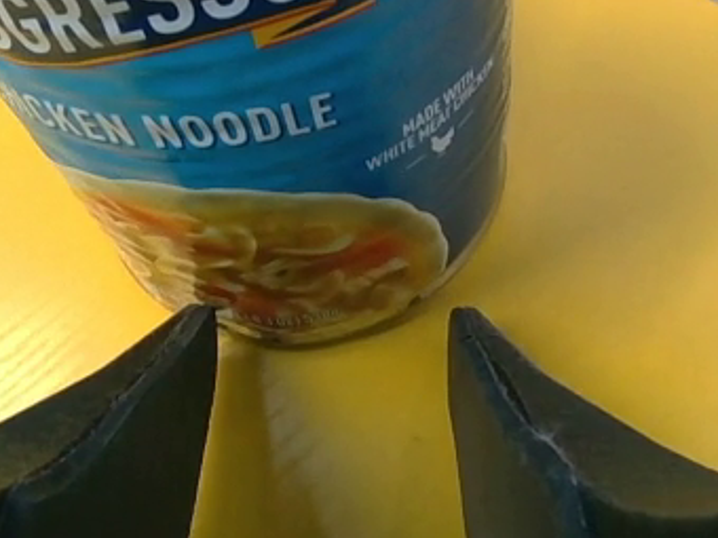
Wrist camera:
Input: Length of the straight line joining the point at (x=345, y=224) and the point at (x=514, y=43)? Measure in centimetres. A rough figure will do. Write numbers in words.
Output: Nine centimetres
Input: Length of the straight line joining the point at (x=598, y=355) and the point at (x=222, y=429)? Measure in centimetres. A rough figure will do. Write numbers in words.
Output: Seven centimetres
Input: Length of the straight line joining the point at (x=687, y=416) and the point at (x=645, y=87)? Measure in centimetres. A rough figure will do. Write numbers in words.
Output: Seven centimetres
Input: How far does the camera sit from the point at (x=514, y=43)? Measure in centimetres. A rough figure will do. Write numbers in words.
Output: Eighteen centimetres
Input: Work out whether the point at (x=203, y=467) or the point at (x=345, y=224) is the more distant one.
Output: The point at (x=203, y=467)
